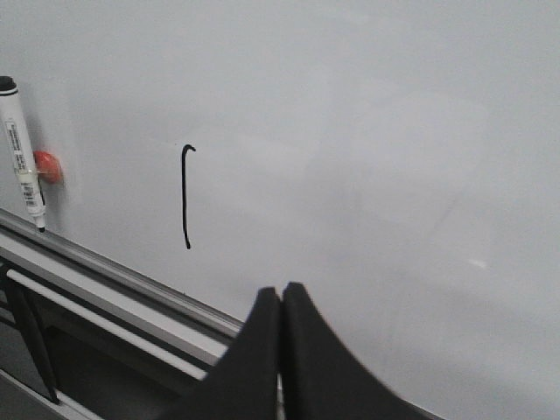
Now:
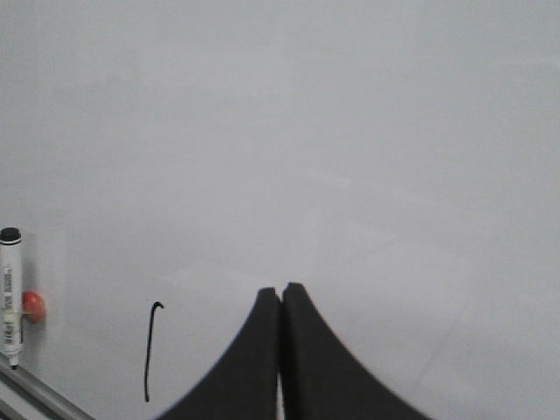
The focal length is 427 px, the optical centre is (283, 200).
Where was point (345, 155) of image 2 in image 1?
out of view
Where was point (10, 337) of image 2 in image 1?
[30, 198]
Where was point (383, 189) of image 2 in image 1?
out of view
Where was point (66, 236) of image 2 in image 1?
[69, 83]
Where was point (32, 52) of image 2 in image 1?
out of view
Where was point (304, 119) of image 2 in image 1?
out of view
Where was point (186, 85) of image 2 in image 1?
out of view
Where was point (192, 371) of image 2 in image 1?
[234, 212]
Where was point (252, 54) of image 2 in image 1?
out of view
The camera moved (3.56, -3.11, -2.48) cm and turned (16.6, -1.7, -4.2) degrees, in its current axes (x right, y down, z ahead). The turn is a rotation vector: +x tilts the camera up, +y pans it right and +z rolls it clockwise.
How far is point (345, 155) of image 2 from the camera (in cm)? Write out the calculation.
Match in image 1: out of view, so can't triangulate
Estimated depth ≈ 22.3 cm
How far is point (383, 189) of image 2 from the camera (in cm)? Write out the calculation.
Match in image 1: out of view, so can't triangulate
Estimated depth ≈ 21.4 cm
